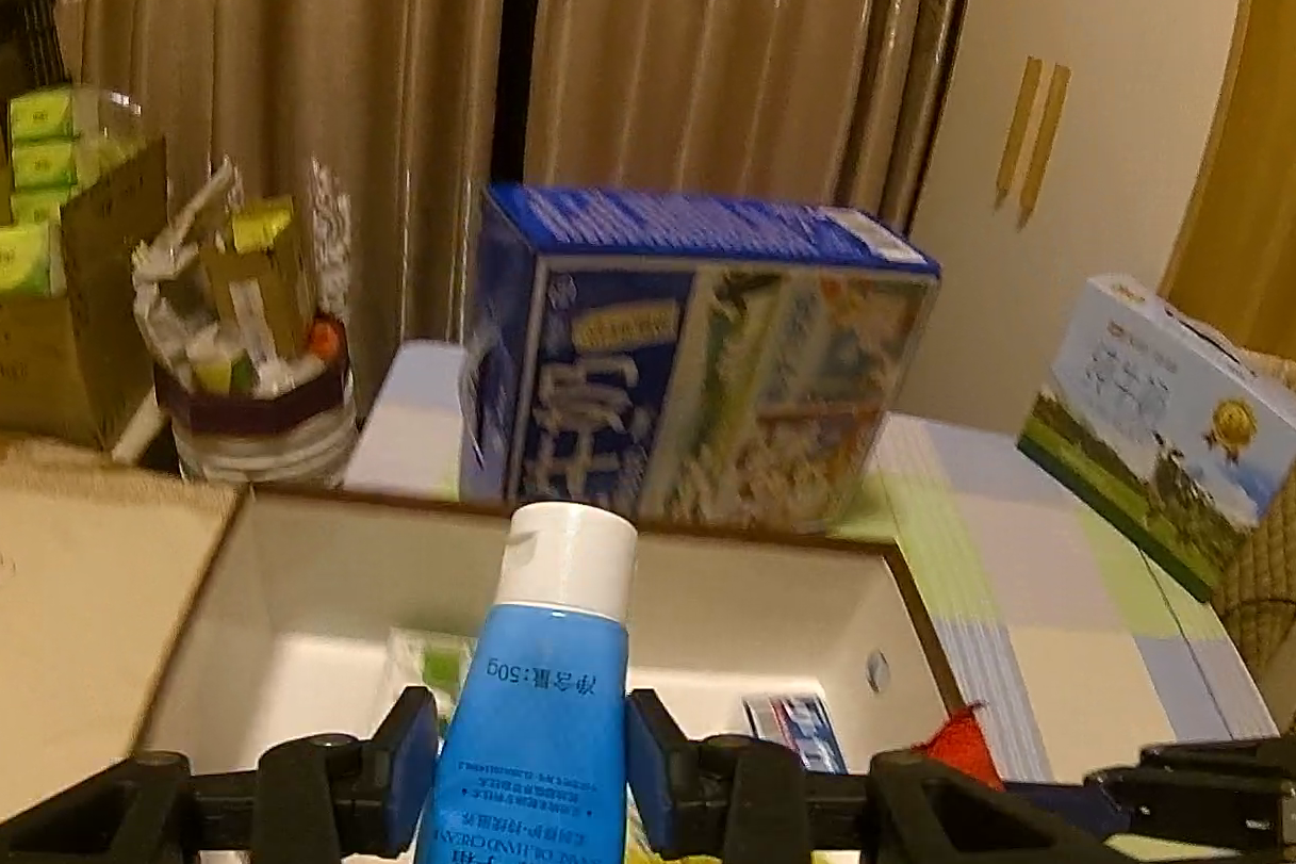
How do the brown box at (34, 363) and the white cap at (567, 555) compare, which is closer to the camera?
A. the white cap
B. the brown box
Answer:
A. the white cap
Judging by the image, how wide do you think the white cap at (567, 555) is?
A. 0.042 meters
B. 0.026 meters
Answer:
B. 0.026 meters
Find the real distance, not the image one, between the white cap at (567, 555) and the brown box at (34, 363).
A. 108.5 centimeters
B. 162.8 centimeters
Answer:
A. 108.5 centimeters
